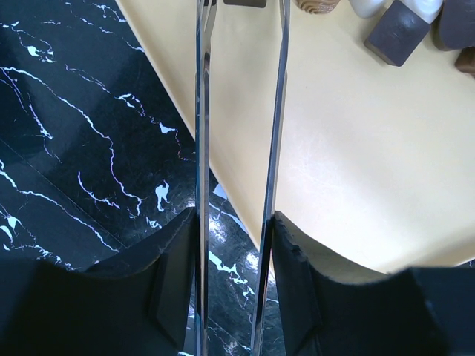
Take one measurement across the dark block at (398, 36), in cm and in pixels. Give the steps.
True size ≈ 2.7 cm
Edge pixels: (379, 21), (414, 48)
Apparent size = √((414 − 379)² + (48 − 21)²) = 44 px
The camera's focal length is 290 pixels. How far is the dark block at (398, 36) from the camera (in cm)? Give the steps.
Distance from the camera = focal length × true size ÷ apparent size = 290 × 2.7 ÷ 44 = 17.8 cm
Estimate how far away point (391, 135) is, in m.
0.20
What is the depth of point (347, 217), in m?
0.21
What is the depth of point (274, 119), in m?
0.20
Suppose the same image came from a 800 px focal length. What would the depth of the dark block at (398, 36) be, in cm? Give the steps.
Distance from the camera = focal length × true size ÷ apparent size = 800 × 2.7 ÷ 44 = 49.1 cm
